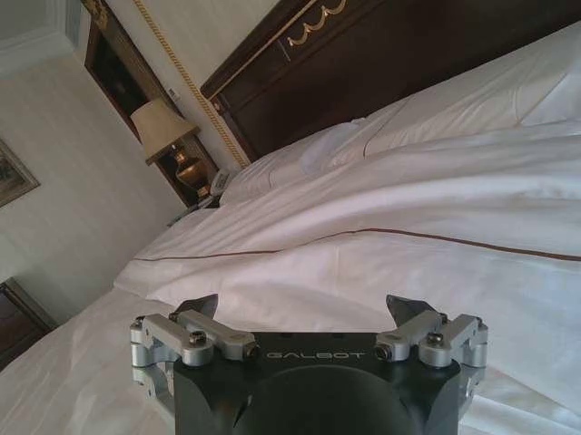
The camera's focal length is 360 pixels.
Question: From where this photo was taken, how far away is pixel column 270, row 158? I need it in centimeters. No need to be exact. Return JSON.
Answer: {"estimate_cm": 176}

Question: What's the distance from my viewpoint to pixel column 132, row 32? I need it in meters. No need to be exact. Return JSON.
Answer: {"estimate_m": 2.37}

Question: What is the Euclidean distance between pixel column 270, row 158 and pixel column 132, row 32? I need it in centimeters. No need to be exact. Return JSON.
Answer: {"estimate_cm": 150}

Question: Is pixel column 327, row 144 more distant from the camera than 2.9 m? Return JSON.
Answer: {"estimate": false}

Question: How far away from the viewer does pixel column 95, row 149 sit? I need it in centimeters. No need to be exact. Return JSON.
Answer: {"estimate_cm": 335}

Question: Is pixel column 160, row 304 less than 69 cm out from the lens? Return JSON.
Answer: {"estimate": false}

